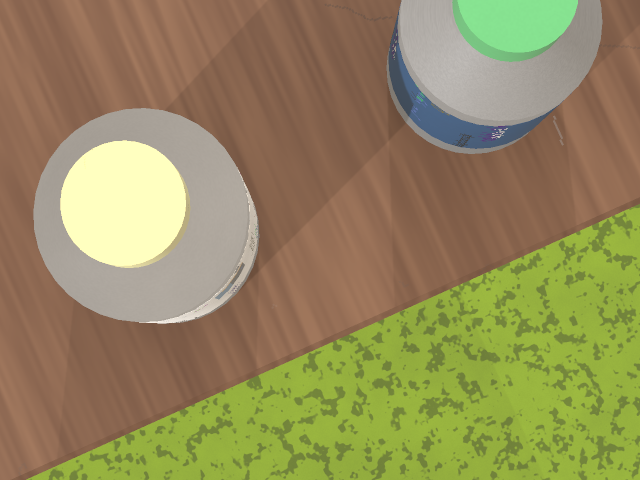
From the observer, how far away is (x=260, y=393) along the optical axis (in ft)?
3.807

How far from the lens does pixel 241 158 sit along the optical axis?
19.36 inches

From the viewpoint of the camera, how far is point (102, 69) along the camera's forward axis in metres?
0.493

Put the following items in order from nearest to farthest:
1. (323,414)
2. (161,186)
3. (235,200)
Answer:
(161,186), (235,200), (323,414)

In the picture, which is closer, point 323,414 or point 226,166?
point 226,166

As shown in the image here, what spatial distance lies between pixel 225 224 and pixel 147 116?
35 millimetres

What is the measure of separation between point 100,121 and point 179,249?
4.4 cm

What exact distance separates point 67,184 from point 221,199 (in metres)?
0.044

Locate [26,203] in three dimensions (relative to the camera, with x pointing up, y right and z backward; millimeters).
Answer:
(12, -93, -491)

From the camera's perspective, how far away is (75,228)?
0.370 meters

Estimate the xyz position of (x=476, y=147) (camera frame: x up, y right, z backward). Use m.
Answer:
(0.028, 0.048, -0.474)

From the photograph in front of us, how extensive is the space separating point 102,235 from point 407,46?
0.331ft

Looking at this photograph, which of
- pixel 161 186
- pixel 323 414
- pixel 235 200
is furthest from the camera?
pixel 323 414

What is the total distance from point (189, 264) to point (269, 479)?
783 millimetres

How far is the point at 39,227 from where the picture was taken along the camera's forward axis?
15.88 inches

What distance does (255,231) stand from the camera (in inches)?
18.00

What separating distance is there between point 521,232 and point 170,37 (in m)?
0.128

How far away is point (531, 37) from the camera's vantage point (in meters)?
0.381

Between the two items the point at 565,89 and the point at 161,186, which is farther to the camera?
the point at 565,89

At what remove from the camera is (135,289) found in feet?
1.289

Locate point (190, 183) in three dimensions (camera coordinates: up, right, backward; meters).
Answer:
(0.014, -0.032, -0.388)

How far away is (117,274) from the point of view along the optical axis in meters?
0.388
